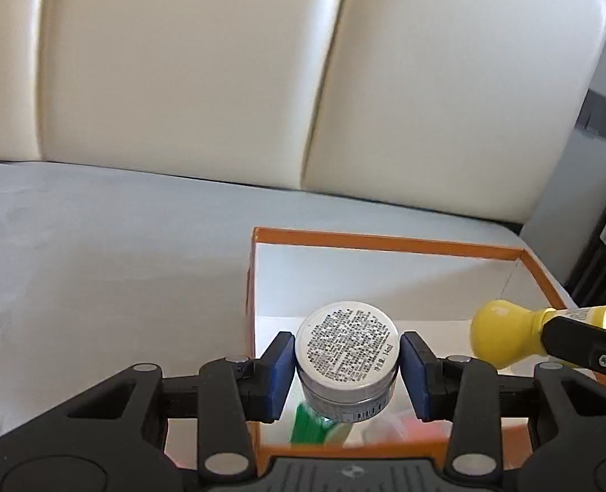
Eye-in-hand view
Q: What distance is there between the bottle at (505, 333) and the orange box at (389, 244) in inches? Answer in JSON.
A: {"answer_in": 8.0}
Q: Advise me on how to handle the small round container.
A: Grip it gently but firmly by its sides so that it doesn't slip.
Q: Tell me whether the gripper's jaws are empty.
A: No, the jaws are holding a small round container.
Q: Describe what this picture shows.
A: A black and blue gripper holds a small round container with a printed label over an open white box with orange edges, with a yellow object at the right and a cream padded panel behind.
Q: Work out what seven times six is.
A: Forty-two
